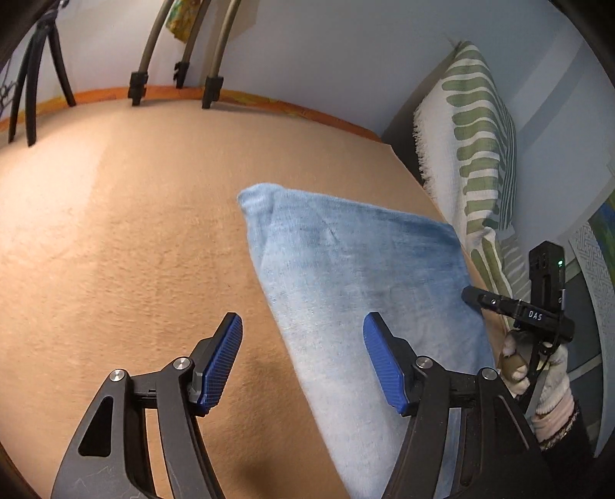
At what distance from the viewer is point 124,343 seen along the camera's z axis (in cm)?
10.1

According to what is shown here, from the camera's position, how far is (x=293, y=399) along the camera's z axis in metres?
0.129

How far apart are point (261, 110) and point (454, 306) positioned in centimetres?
39.3

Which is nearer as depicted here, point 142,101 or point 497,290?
point 142,101

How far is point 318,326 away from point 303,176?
194 mm

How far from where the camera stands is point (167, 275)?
0.137m

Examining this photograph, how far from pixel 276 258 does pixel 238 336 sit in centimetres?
5.6

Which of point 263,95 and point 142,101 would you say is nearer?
point 142,101

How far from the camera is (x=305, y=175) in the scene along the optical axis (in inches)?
10.76

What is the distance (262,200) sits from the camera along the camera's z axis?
0.157 m

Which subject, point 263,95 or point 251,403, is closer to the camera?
point 251,403

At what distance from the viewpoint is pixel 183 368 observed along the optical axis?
6.7 centimetres

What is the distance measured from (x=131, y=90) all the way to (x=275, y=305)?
0.332 meters

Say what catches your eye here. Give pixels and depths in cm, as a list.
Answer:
- green-and-white patterned pillow [480, 146]: 37.8 cm
- tan bed cover [127, 230]: 13.8 cm

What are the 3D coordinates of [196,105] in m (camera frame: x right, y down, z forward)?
(-0.156, -0.219, 0.270)

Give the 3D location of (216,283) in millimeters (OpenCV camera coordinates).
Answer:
(-58, 19, 152)

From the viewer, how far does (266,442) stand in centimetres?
10.5

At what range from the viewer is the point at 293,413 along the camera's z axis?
0.402 feet
